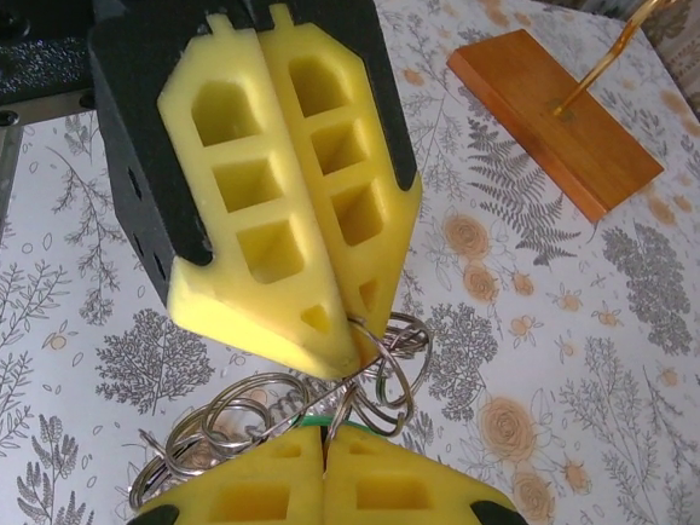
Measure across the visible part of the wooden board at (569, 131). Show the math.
Actual span ≈ 20.9 cm
Endpoints: (485, 40), (628, 196)
Span in the image = sqrt((628 - 485)^2 + (196 - 40)^2) = 212 px
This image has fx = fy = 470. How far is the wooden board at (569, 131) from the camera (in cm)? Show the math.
Depth = focal length * actual span / span in the image = 470 * 20.9 / 212 = 46.3 cm
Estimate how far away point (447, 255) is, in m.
0.361
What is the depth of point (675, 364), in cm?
37.5
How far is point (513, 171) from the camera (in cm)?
42.7
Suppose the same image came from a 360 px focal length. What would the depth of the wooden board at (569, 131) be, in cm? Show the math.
Depth = focal length * actual span / span in the image = 360 * 20.9 / 212 = 35.5 cm
